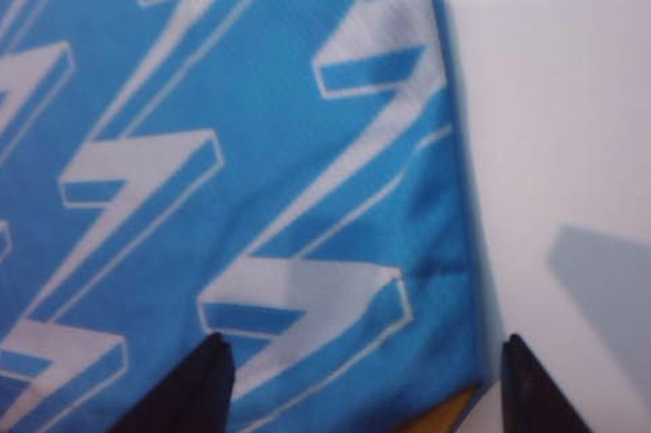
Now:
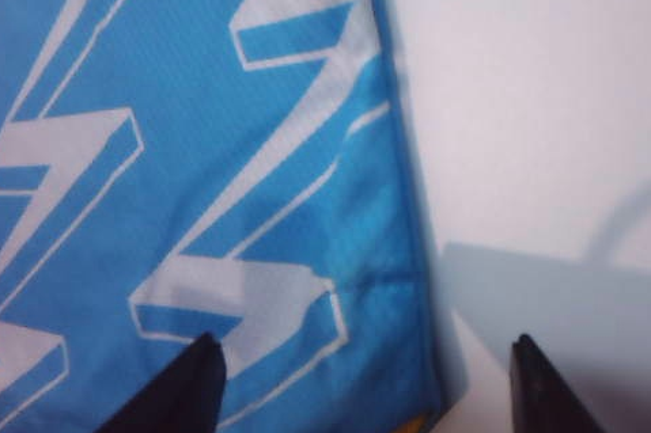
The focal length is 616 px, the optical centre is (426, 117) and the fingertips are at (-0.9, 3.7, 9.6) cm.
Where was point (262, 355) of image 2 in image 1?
[323, 343]
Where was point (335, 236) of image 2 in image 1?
[401, 233]
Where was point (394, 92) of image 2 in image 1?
[457, 116]
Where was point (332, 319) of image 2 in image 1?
[398, 302]
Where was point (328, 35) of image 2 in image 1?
[401, 70]
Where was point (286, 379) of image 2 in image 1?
[350, 359]
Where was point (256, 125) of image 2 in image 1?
[329, 143]
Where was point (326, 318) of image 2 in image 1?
[393, 301]
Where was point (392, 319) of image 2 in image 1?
[450, 303]
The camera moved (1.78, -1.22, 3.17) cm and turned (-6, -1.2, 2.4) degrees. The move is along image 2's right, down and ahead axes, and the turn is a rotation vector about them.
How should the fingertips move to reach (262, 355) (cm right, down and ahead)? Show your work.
In image 1: (323, 343)
Lens distortion: small
Corrected for the turn = (323, 343) rotated by (6, 1.2, -2.4) degrees = (347, 275)
Parallax in x = 347 - 262 = 85 px
Pixels from centre = 347 - 426 = -79 px
Depth = (focal length × move right - pixels from centre × move ahead) / parallax = (616 × 1.78 - (-79) × 3.17) / 85 = (1096.48 - (-250.43)) / 85 = 1346.91 / 85 = 15.8 cm
Right of the camera = (x - centre x) × depth / focal length = (262 - 426) × 15.8 / 616 = -4.2 cm
Down from the camera = (y - centre y) × depth / focal length = (355 - 117) × 15.8 / 616 = 6.1 cm
Offset = (right, down, depth) - fingertips = (-4.2, 6.1, 15.8) - (-0.9, 3.7, 9.6) = (-3.3, 2.4, 6.2) cm
Would closing now pinch that exact spot? no
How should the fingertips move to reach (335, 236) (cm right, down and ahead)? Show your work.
In image 1: (401, 233)
Lens distortion: small
Corrected for the turn = (401, 233) rotated by (6, 1.2, -2.4) degrees = (418, 168)
Parallax in x = 418 - 335 = 83 px
Pixels from centre = 418 - 426 = -8 px
Depth = (focal length × move right - pixels from centre × move ahead) / parallax = (616 × 1.78 - (-8) × 3.17) / 83 = (1096.48 - (-25.36)) / 83 = 1121.84 / 83 = 13.5 cm
Right of the camera = (x - centre x) × depth / focal length = (335 - 426) × 13.5 / 616 = -2.0 cm
Down from the camera = (y - centre y) × depth / focal length = (236 - 117) × 13.5 / 616 = 2.6 cm
Offset = (right, down, depth) - fingertips = (-2.0, 2.6, 13.5) - (-0.9, 3.7, 9.6) = (-1.1, -1.1, 3.9) cm
Would closing now pinch that exact spot? no
